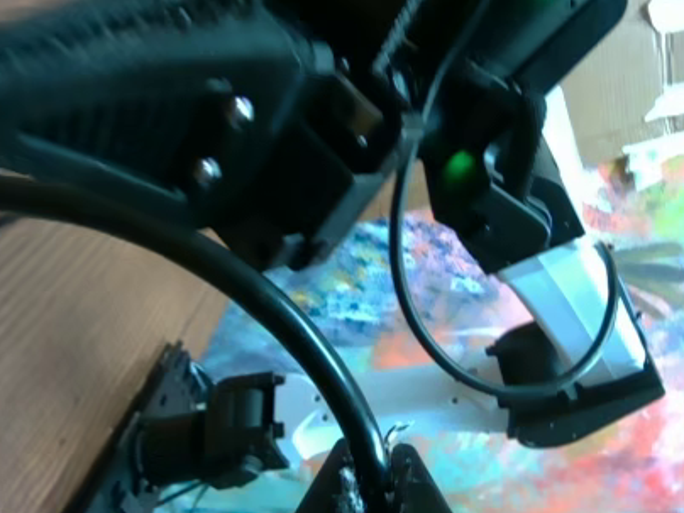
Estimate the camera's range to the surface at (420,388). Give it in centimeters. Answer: Roughly 45.0 centimeters.
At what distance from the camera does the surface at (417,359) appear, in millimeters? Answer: It's 1087 millimeters away.
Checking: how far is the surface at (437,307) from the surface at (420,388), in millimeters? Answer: Roughly 627 millimeters in a straight line.
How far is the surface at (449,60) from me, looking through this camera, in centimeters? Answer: Roughly 20.5 centimeters.
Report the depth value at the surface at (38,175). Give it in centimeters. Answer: 12.9 centimeters or so.
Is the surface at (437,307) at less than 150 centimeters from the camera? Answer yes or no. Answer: Yes.
